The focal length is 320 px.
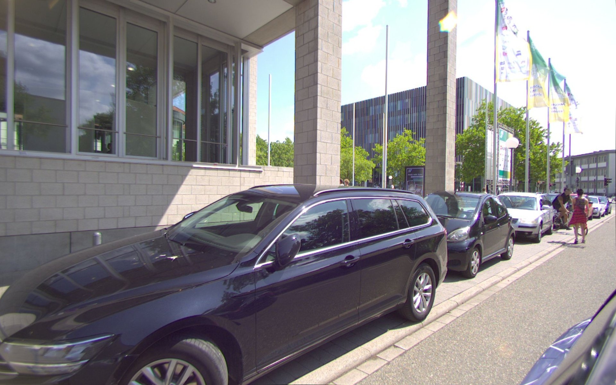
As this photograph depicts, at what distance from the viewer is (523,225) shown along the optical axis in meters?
9.29

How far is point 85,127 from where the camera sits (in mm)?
6231

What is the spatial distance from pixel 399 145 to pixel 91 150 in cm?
4477

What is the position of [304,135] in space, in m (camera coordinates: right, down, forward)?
(0.02, -0.95, 5.97)

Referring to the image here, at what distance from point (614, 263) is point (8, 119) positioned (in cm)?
1189

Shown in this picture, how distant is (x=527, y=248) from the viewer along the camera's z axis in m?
8.46

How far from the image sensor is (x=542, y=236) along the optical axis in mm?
9645

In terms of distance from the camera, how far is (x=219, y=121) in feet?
28.0

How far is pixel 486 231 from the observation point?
19.0ft

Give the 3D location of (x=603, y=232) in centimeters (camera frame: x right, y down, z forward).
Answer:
(1196, 166, 1273)

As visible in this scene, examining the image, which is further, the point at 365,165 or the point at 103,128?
the point at 365,165

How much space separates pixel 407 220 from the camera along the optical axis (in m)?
3.72

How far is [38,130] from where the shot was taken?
20.9 feet

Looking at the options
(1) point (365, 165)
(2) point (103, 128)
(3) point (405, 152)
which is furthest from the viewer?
(3) point (405, 152)

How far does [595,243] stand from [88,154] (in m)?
13.6

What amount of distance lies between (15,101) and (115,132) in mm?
1491

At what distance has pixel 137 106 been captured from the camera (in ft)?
24.3

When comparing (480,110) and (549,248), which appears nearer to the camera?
(549,248)

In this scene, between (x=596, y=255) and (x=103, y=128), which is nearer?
(x=103, y=128)

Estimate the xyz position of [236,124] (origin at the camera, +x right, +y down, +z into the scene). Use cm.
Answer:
(-190, -174, 898)

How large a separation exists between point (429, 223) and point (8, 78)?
6.69 meters

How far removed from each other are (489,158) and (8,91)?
21.6m

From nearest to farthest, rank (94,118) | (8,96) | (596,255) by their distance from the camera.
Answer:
(8,96)
(94,118)
(596,255)
